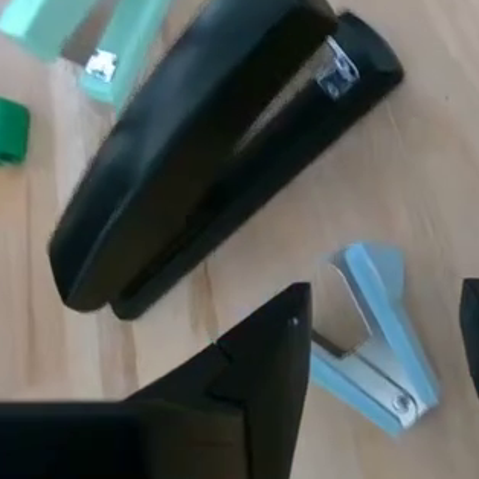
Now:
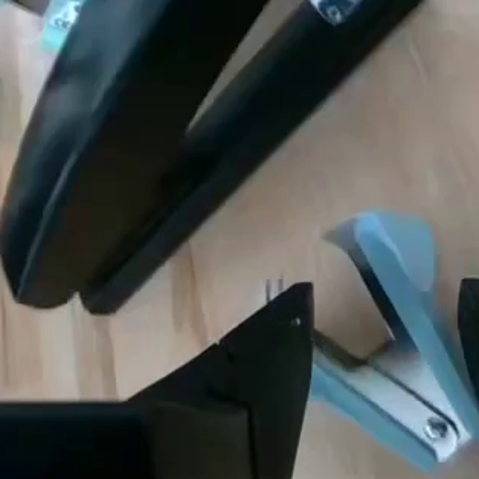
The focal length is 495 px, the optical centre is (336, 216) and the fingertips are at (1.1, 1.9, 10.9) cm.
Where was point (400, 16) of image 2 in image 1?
[382, 93]
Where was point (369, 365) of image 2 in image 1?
[353, 354]
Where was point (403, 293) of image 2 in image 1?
[380, 302]
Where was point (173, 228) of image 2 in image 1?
[195, 249]
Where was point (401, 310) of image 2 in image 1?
[378, 314]
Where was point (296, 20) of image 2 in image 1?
[304, 94]
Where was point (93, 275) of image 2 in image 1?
[126, 286]
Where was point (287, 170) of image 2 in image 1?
[288, 206]
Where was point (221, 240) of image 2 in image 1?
[233, 261]
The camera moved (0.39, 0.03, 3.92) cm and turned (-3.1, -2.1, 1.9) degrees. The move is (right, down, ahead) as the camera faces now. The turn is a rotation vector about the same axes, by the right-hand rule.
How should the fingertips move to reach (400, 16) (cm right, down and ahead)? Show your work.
Same point in image 1: (382, 93)
Lens distortion: small
With the camera's turn undone = (382, 93) rotated by (3.1, 2.1, -1.9) degrees = (397, 62)
Disparity in y = 62 - 16 = 46 px
Pixels from centre = 62 - 216 = -154 px
Depth = (focal length * move down - pixels from centre * move ahead) / disparity = (495 * 0.03 - (-154) * 3.92) / 46 = (14.85 - (-603.68)) / 46 = 618.53 / 46 = 13.4 cm
Right of the camera = (x - centre x) * depth / focal length = (400 - 336) * 13.4 / 495 = 1.7 cm
Down from the camera = (y - centre y) * depth / focal length = (16 - 216) * 13.4 / 495 = -5.4 cm
Offset = (right, down, depth) - fingertips = (1.7, -5.4, 13.4) - (1.1, 1.9, 10.9) = (0.6, -7.3, 2.5) cm
Between the fingers? no
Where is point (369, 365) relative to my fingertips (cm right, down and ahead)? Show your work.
Same point in image 1: (353, 354)
Lens distortion: small
With the camera's turn undone = (353, 354) rotated by (3.1, 2.1, -1.9) degrees = (375, 325)
Disparity in y = 325 - 365 = -40 px
Pixels from centre = 325 - 216 = 109 px
Depth = (focal length * move down - pixels from centre * move ahead) / disparity = (495 * 0.03 - 109 * 3.92) / (-40) = (14.85 - 427.28) / (-40) = -412.43 / (-40) = 10.3 cm
Right of the camera = (x - centre x) * depth / focal length = (369 - 336) * 10.3 / 495 = 0.7 cm
Down from the camera = (y - centre y) * depth / focal length = (365 - 216) * 10.3 / 495 = 3.1 cm
Offset = (right, down, depth) - fingertips = (0.7, 3.1, 10.3) - (1.1, 1.9, 10.9) = (-0.4, 1.2, -0.6) cm
Between the fingers? yes
